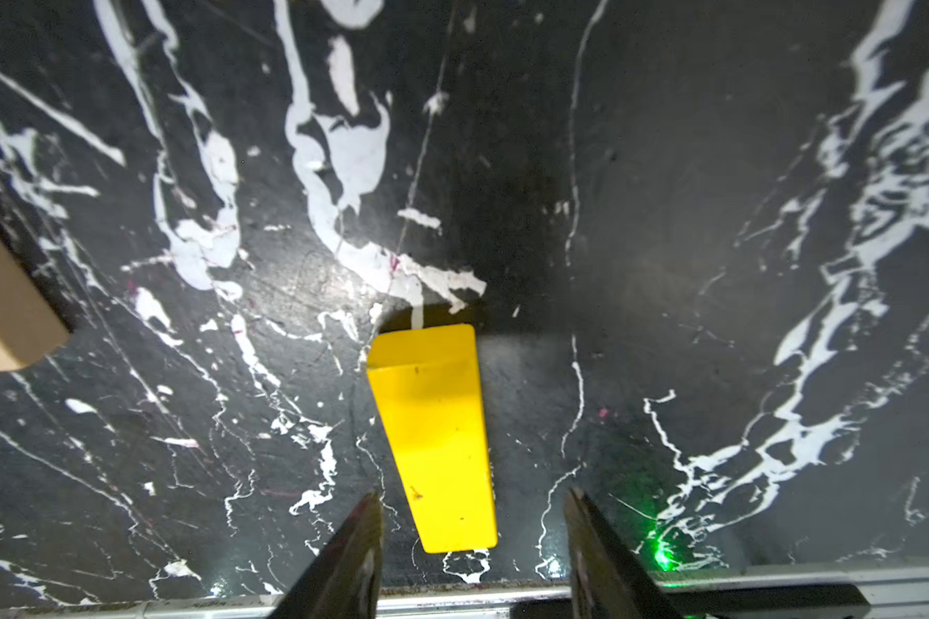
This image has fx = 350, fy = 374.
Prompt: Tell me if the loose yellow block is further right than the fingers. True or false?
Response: False.

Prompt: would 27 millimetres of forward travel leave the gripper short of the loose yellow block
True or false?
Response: False.

